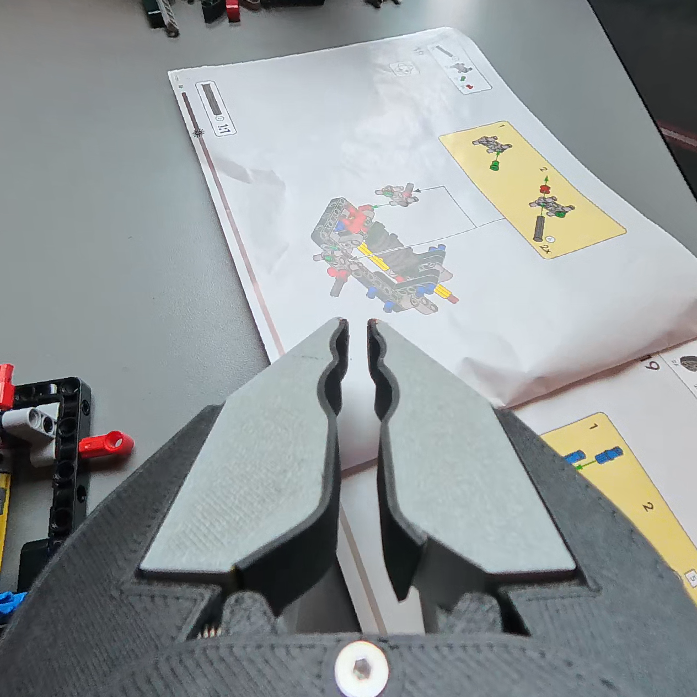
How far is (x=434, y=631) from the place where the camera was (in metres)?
0.130

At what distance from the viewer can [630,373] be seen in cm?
18.2

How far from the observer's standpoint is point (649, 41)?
278 mm

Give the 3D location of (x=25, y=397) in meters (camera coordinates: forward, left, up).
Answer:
(0.169, 0.120, -0.019)

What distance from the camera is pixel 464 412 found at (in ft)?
0.307

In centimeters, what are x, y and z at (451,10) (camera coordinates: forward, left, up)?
(32.9, -7.6, 24.1)

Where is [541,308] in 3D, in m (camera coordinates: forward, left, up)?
(0.189, -0.084, 0.016)

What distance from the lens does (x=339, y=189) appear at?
9.13 inches

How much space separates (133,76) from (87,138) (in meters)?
0.058

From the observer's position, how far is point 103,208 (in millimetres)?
228

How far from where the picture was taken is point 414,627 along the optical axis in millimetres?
139

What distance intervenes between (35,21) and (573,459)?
41.3 centimetres

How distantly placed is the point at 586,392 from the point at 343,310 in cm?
10.6

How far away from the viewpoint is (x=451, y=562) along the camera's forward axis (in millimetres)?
64

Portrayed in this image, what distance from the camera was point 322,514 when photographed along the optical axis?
71 millimetres
